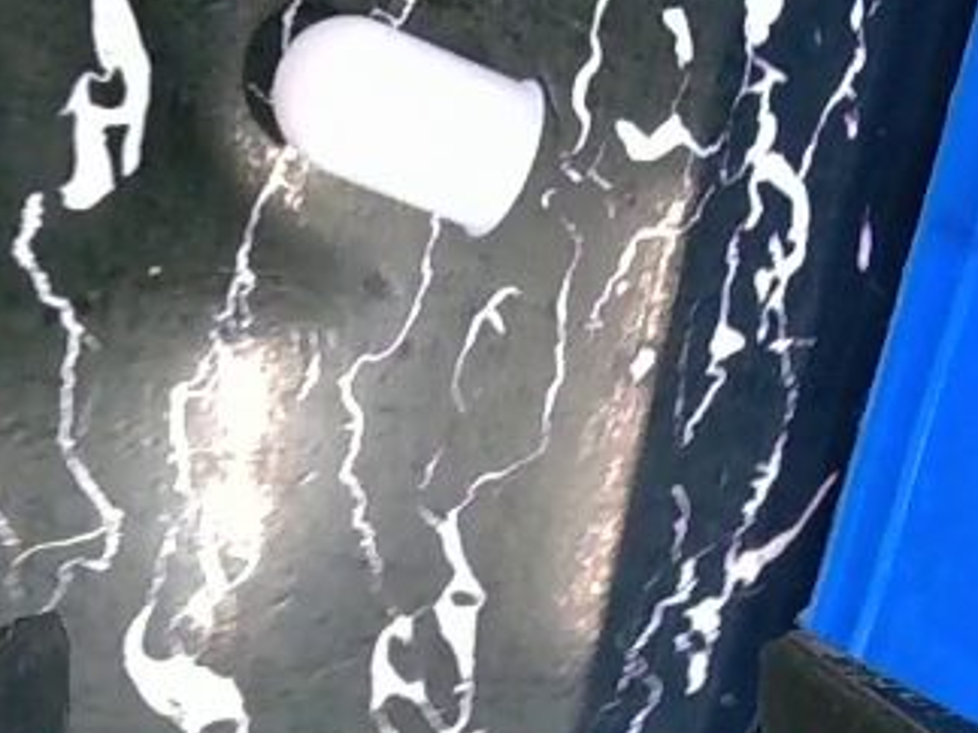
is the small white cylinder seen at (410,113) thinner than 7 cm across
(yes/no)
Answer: Yes.
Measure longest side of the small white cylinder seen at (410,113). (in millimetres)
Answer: 46 mm end to end.
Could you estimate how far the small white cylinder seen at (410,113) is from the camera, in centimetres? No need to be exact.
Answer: It's roughly 20 cm from the lens.
